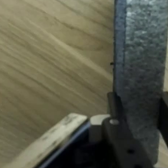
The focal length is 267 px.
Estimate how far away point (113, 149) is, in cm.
10.1
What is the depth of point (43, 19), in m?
0.248
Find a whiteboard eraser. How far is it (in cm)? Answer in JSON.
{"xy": [144, 24], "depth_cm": 14.9}
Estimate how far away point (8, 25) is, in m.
0.250
